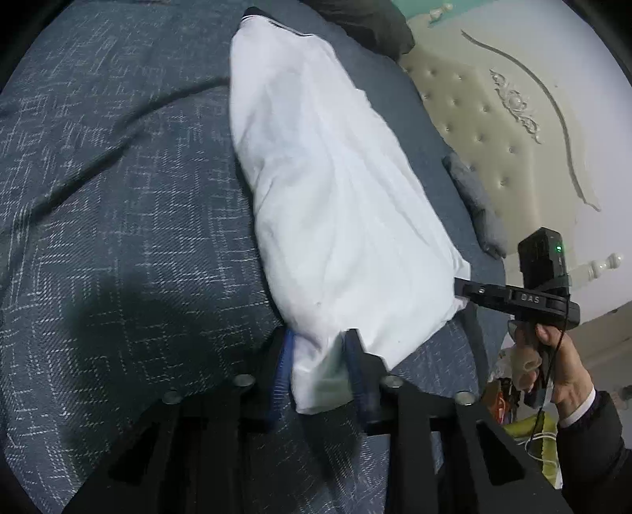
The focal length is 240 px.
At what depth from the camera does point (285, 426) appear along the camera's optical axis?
0.092 meters

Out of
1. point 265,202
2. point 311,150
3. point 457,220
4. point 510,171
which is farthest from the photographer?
point 510,171

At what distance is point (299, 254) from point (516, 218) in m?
0.920

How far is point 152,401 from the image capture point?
0.206 feet

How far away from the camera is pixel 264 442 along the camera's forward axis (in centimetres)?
8.2

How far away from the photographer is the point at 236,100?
0.138m

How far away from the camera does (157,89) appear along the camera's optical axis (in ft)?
0.304

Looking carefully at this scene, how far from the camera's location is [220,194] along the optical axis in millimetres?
121

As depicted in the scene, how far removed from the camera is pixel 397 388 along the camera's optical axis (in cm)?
7.3

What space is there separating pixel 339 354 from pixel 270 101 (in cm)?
17.9

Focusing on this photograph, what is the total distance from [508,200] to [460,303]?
730mm

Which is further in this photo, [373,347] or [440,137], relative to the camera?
[440,137]

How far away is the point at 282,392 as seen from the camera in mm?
76

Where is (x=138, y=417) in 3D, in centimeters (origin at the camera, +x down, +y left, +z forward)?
(5.4, 6.4, 5.6)

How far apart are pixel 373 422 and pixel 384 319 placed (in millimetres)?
100

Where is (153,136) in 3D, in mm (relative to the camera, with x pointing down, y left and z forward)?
(-72, 90, 96)

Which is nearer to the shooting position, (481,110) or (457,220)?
(457,220)

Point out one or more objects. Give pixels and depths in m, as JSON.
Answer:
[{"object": "bed", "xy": [119, 197], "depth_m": 0.080}, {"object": "white garment", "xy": [335, 197], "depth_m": 0.161}]
